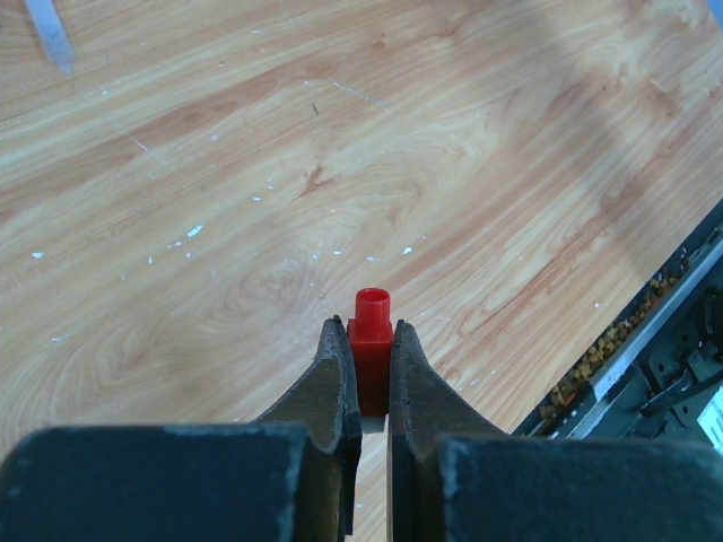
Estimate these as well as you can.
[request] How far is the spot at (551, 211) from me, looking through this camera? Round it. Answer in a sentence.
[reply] From where the picture was taken, the spot at (551, 211) is about 0.36 meters away.
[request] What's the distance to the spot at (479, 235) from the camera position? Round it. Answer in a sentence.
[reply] The estimated depth of the spot at (479, 235) from the camera is 0.33 meters.
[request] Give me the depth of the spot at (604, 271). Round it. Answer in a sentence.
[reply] The camera depth at the spot at (604, 271) is 0.37 meters.
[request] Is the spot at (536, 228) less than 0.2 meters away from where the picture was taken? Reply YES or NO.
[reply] NO
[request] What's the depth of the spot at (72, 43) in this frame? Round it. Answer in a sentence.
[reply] Looking through the camera, the spot at (72, 43) is about 0.25 meters away.
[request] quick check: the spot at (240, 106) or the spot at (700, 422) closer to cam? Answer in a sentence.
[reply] Between the spot at (700, 422) and the spot at (240, 106), the nearer to the camera turns out to be the spot at (240, 106).
